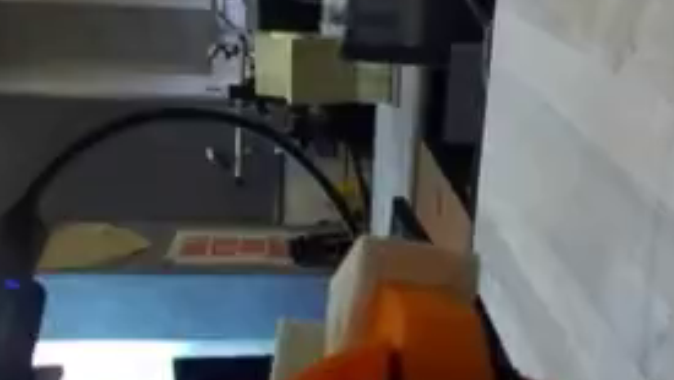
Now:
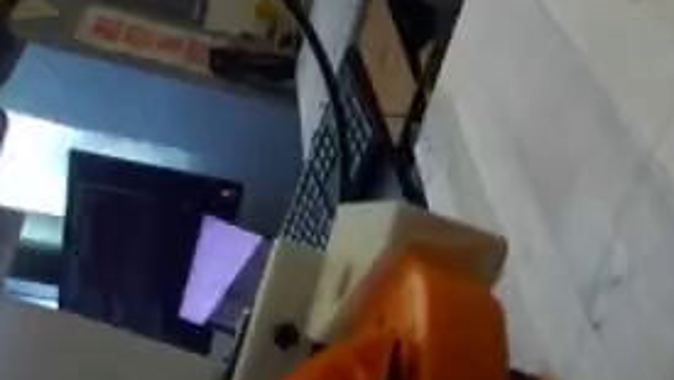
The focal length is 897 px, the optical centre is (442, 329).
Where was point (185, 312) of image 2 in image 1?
out of view
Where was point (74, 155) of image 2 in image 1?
[178, 363]
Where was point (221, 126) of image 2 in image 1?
[312, 308]
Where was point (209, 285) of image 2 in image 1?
out of view
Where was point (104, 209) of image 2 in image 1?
out of view
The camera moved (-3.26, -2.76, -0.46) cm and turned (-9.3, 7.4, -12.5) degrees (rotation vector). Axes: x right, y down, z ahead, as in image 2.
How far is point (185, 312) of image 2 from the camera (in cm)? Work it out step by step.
Same point in image 1: out of view, so can't triangulate
Depth by eye ≈ 216.0 cm
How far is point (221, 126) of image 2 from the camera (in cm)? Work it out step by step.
Same point in image 1: (312, 308)
Lens distortion: small
With the camera's turn undone = (312, 308) rotated by (9.3, -7.4, 12.5) degrees = (212, 117)
Disparity in x = 212 - 221 = -9 px, too small to triangulate
Depth by eye ≈ 311.7 cm
